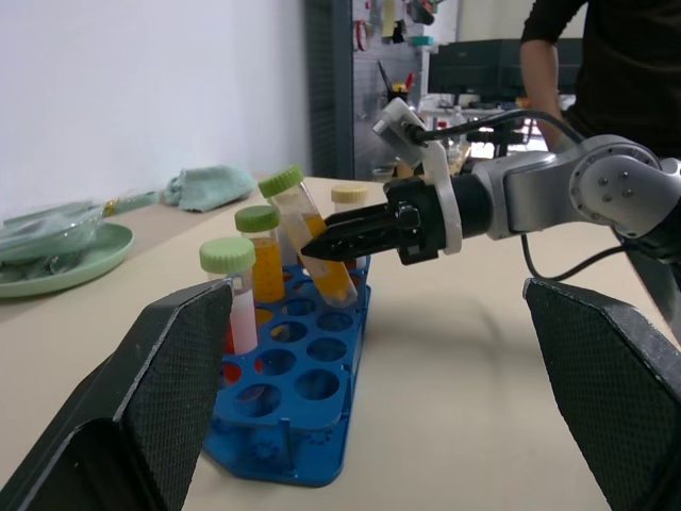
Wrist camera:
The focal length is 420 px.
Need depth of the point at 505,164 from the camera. 0.305 m.
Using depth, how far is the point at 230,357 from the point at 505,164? 0.238 m.
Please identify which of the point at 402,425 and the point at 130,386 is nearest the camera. The point at 130,386.
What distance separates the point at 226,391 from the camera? 0.254 m.
